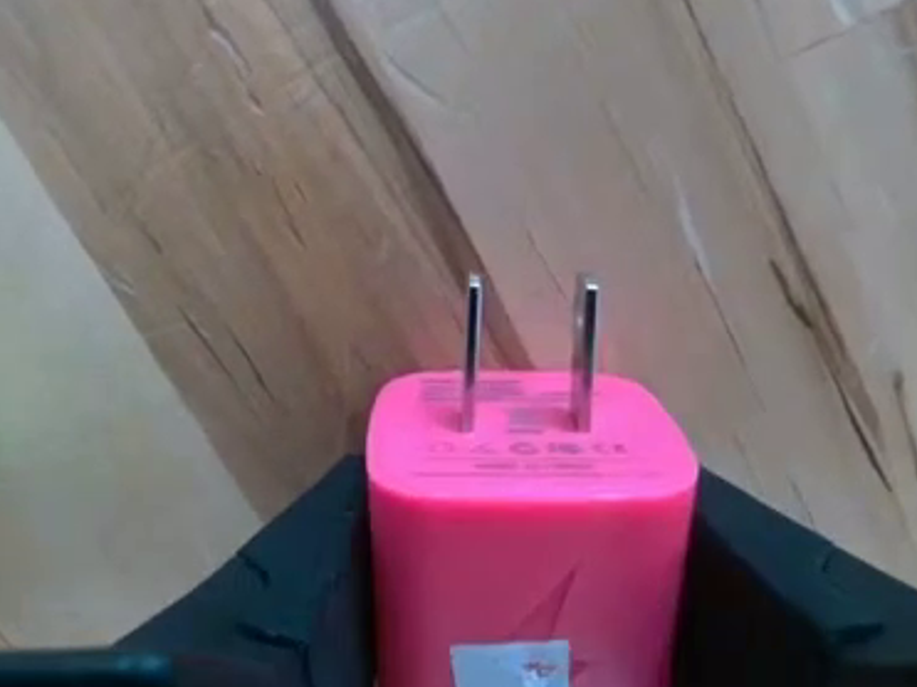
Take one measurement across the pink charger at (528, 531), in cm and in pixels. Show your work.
True size ≈ 3.2 cm
Edge pixels: (371, 531), (690, 531)
Apparent size = 690 − 371 = 319 px
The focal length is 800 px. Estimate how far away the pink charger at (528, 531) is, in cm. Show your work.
Distance = focal length × true size / apparent size = 800 × 3.2 / 319 = 8.0 cm
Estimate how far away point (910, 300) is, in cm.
10.1
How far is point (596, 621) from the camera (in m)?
0.081
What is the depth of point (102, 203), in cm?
9.6
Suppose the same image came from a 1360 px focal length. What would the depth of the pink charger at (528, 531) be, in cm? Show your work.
Distance = focal length × true size / apparent size = 1360 × 3.2 / 319 = 13.6 cm
